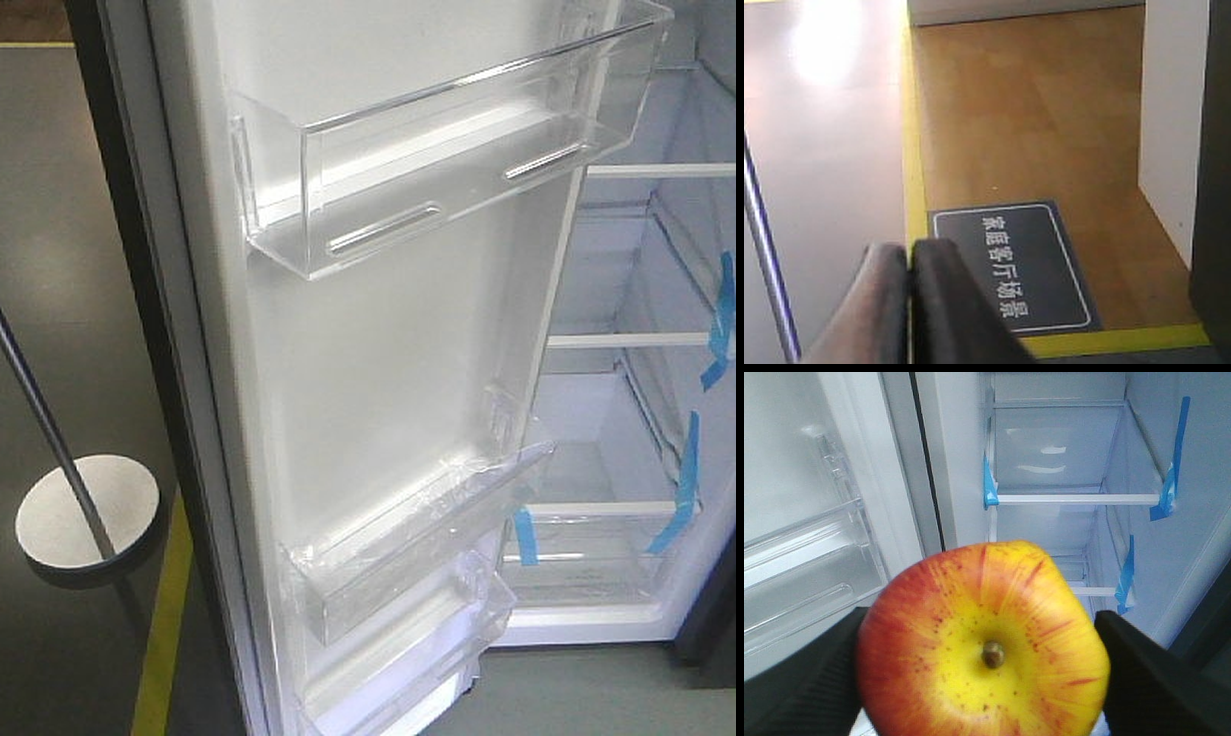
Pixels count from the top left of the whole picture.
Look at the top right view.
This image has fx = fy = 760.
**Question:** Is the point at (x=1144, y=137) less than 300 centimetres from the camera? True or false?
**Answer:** True

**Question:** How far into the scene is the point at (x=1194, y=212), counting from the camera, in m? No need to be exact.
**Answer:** 1.52 metres

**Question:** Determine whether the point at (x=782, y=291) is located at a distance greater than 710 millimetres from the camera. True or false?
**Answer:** True

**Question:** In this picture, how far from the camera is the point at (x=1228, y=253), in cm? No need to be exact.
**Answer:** 127 centimetres

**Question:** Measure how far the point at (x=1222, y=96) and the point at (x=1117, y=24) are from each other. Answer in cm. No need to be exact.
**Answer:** 165 centimetres

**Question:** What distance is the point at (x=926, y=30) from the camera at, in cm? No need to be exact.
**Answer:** 288 centimetres

